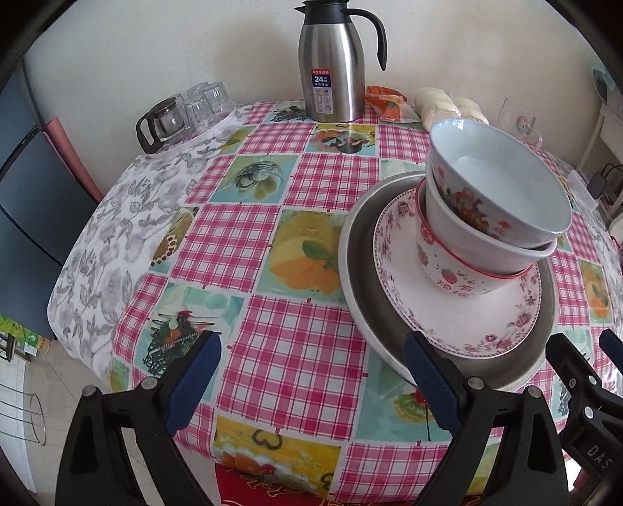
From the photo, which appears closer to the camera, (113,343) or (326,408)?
(326,408)

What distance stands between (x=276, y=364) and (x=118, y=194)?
534 mm

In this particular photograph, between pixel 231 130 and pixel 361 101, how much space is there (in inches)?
11.40

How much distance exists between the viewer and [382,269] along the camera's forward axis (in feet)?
0.604

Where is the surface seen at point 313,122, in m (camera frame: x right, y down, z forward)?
(0.005, -0.298, 0.424)

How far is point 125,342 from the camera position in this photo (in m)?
0.220

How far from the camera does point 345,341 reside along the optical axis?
8.31 inches

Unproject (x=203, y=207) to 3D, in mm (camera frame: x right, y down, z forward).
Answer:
(-159, -90, 322)

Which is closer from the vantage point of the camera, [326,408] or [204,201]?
[326,408]

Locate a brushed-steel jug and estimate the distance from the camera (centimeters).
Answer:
[331,74], 32.0 centimeters

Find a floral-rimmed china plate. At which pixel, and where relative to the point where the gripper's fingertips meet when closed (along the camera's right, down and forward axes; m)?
(486, 323), offset (0.154, 0.014, 0.033)

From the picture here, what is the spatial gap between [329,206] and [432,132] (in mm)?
185

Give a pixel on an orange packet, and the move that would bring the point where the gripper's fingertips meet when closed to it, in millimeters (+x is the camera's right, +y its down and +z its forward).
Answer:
(389, 103), offset (153, -354, 235)

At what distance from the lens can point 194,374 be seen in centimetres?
8.1

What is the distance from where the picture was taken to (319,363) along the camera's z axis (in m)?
0.201

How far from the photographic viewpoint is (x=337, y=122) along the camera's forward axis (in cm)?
41.0

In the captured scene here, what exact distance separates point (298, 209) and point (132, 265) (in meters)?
0.262

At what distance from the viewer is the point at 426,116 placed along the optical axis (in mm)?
340

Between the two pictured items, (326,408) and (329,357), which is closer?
(326,408)

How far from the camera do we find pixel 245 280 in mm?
255

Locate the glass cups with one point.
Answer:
(194, 106)
